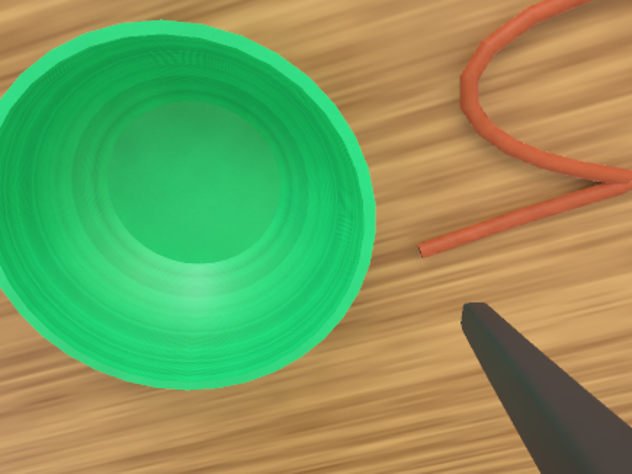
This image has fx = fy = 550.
<question>How far must the arm move sideways so the gripper is aligned with the bowl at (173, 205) in centimetres? Roughly is fine.</question>
<answer>left: 2</answer>
<question>How far must the arm move sideways so the gripper is aligned with point (443, 436) in centimetres? Roughly is fine.</question>
<answer>right: 8</answer>
<question>How far must the arm move sideways so the gripper is aligned with point (384, 375) in centimetres? Roughly is fine.</question>
<answer>right: 5</answer>
<question>At what distance from the camera does the bowl appear in centimetres? Roughly is fine.</question>
<answer>18</answer>
<question>Guess how far point (443, 436) is from the lens. Report lengths in centimetres. Roughly is fine.</question>
<answer>22</answer>
<question>How far past the fingertips, in the pointing direction, is point (384, 375) in centimetres? Roughly is fine.</question>
<answer>7</answer>
<question>Approach-axis distance from fingertips to point (253, 419), please. Report lengths in centimetres. Roughly is fine.</question>
<answer>7</answer>
